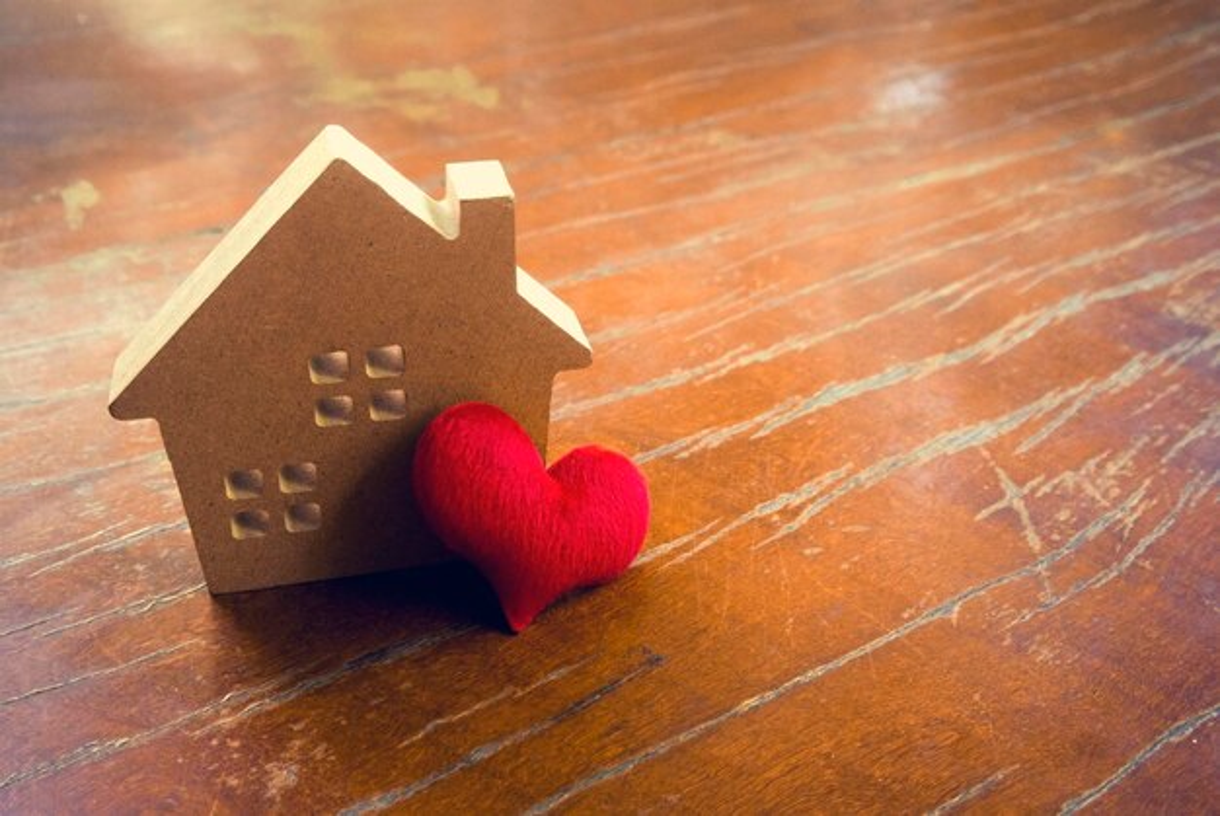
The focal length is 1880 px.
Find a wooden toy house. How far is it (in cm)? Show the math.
Location: (340, 361)
Endpoints: (191, 528), (503, 174)
Apparent size = √((503 − 191)² + (528 − 174)²) = 472 px
Actual size ≈ 9.0 cm
Distance = focal length × actual size / apparent size = 1880 × 9.0 / 472 = 35.8 cm
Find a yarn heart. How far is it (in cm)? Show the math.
Location: (527, 507)
Endpoints: (416, 450), (632, 559)
Apparent size = √((632 − 416)² + (559 − 450)²) = 242 px
Actual size ≈ 4.7 cm
Distance = focal length × actual size / apparent size = 1880 × 4.7 / 242 = 36.5 cm
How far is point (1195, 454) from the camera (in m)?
0.442
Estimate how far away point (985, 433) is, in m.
0.446
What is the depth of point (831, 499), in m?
0.419
